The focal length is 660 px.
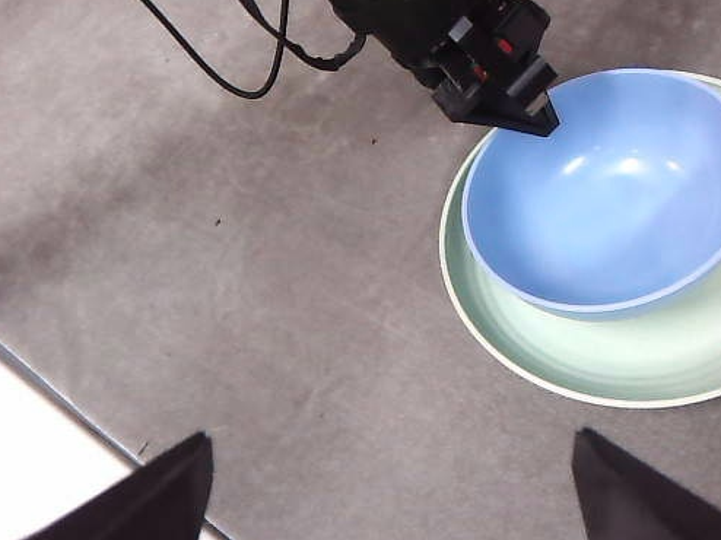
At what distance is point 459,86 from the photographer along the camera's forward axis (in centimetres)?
32.0

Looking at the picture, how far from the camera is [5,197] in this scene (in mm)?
547

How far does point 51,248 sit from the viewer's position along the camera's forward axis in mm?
504

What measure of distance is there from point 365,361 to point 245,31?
31.0 centimetres

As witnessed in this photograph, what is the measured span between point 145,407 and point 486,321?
21.8cm

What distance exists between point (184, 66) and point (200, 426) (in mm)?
305

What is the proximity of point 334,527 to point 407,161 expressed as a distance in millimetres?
231

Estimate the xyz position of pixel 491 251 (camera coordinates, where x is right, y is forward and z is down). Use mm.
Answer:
(68, 341, -10)

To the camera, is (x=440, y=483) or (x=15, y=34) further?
(x=15, y=34)

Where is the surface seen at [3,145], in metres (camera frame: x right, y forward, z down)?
(-0.301, 0.579, -0.105)

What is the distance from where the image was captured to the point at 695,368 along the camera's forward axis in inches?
12.23

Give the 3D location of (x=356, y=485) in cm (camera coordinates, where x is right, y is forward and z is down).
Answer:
(-0.2, 34.9, 11.5)

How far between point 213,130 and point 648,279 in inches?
12.90

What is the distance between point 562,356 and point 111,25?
1.634 feet

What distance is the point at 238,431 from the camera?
0.386 m

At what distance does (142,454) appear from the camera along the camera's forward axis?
400mm

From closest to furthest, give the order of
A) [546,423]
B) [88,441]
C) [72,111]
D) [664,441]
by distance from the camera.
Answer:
[664,441] → [546,423] → [88,441] → [72,111]

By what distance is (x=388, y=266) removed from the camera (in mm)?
404

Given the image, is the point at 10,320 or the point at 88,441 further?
the point at 10,320

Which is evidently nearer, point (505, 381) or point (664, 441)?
point (664, 441)

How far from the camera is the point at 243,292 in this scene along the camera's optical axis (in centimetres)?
42.9

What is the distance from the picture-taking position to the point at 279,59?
1.690ft

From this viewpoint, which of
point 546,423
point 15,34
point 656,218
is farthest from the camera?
point 15,34
